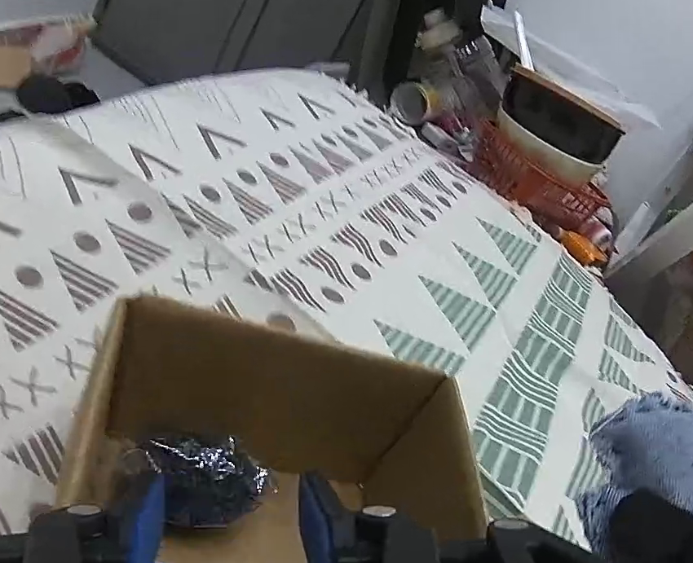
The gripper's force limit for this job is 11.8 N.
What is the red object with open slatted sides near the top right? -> It is a plastic basket.
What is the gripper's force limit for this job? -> 11.8 N
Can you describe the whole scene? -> An open cardboard box holding a dark, shiny plastic-wrapped item sits on a white cloth printed with brown and green geometric patterns. Gripper fingers with blue parts reach in from the bottom edge, and a frayed blue fabric item lies at the right. In the background are a red basket with bowls stacked in it and other clutter.
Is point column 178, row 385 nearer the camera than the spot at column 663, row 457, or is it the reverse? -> The spot at column 663, row 457.
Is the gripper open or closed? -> It is open.
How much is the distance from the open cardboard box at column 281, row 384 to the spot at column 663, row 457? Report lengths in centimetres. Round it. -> 16 cm.
